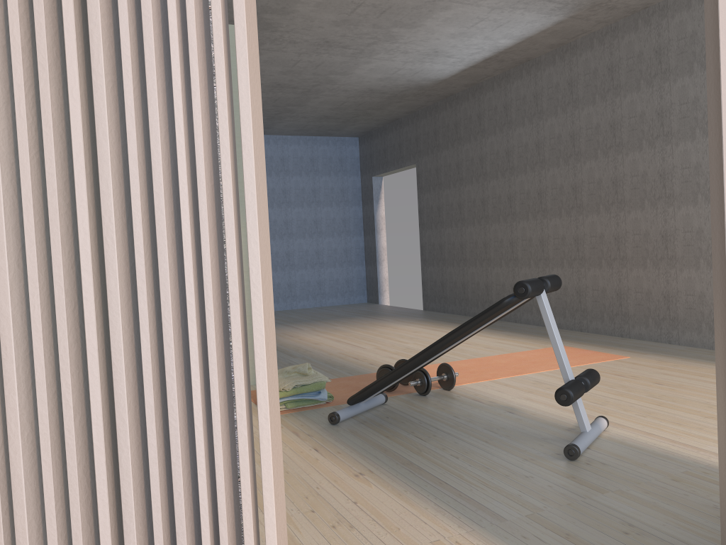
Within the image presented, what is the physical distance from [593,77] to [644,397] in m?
3.36

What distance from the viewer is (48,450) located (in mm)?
741

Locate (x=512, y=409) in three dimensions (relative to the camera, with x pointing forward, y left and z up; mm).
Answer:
(3434, -819, -749)

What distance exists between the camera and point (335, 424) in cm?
330

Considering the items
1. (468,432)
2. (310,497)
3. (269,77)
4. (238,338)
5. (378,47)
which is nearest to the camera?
(238,338)

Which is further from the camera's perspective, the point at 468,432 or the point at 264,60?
the point at 264,60

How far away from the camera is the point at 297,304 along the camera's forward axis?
10.1 meters

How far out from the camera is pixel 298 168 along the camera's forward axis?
10069mm

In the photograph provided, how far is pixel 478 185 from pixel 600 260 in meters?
2.07

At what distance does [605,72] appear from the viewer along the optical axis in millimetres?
5603

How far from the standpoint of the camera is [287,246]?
10.0m

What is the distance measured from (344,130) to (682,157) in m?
5.75

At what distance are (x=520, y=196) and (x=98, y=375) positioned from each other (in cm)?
642

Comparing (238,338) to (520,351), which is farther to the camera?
(520,351)

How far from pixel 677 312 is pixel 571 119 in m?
2.09

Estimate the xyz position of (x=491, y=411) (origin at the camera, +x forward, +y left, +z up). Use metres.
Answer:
(3.43, -0.70, -0.76)

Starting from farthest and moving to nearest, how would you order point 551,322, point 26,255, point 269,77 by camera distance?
point 269,77 → point 551,322 → point 26,255

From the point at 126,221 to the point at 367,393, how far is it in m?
2.59

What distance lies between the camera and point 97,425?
0.76m

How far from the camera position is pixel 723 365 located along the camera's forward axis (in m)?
1.27

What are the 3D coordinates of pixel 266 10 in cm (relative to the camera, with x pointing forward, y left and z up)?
(480, 74, 199)

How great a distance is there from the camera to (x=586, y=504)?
2.17 meters

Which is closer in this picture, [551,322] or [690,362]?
[551,322]
